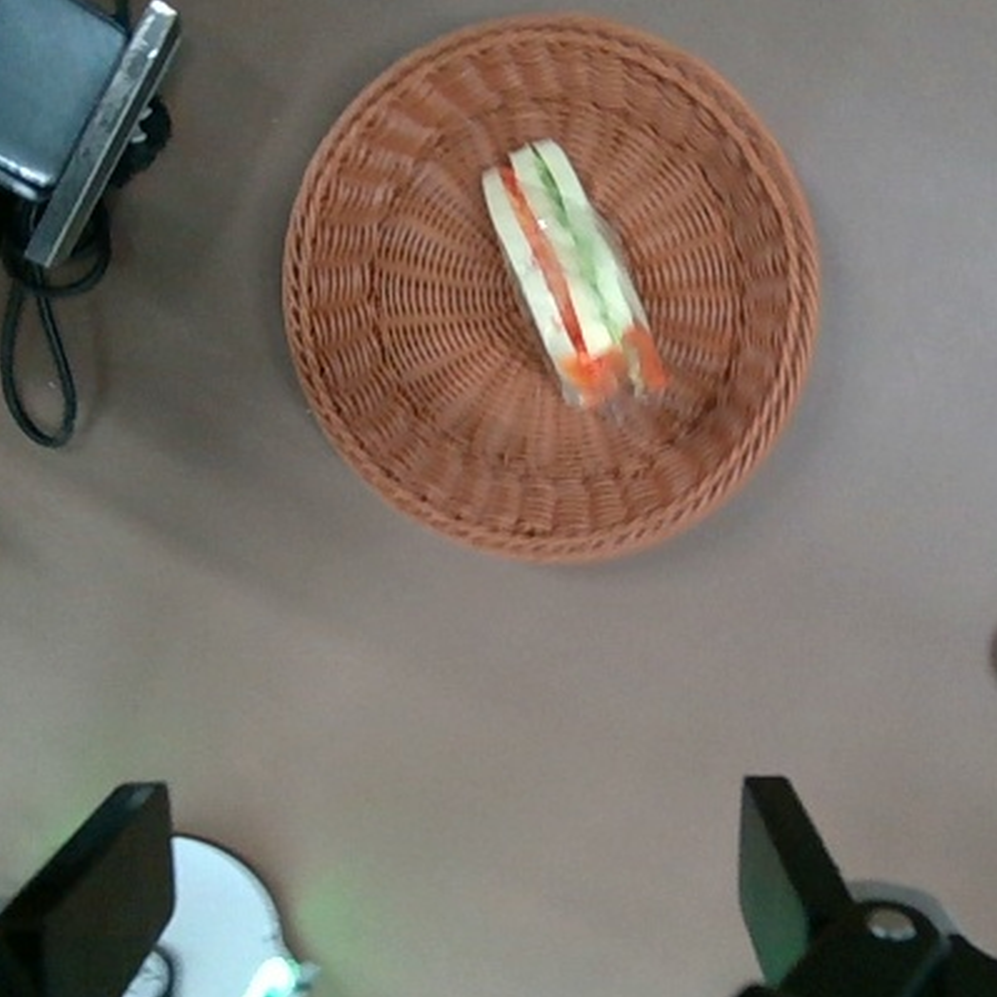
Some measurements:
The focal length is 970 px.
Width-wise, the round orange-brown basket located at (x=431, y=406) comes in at 0.294 m.
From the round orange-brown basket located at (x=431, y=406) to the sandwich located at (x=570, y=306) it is 0.156 m.
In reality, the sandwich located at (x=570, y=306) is 0.051 m wide.
